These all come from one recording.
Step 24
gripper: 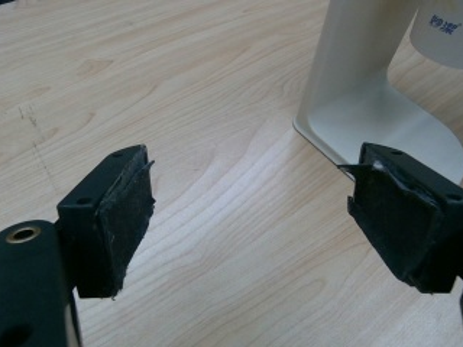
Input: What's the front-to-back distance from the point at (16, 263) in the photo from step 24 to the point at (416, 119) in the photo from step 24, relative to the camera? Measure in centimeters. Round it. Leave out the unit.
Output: 21
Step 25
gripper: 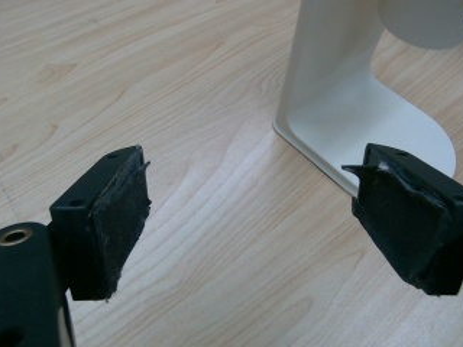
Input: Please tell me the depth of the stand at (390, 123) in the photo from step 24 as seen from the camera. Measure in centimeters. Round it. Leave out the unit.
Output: 27
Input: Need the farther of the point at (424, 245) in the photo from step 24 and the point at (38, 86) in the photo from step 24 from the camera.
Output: point at (38, 86) in the photo from step 24
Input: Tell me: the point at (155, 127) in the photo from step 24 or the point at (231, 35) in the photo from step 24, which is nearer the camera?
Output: point at (155, 127) in the photo from step 24
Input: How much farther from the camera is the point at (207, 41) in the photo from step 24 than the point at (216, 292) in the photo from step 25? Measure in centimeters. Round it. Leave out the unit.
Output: 16
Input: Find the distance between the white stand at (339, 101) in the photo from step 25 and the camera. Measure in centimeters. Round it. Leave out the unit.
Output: 26
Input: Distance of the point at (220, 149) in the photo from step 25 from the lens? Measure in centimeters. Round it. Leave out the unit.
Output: 25
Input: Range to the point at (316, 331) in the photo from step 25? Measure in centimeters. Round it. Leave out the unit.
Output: 18
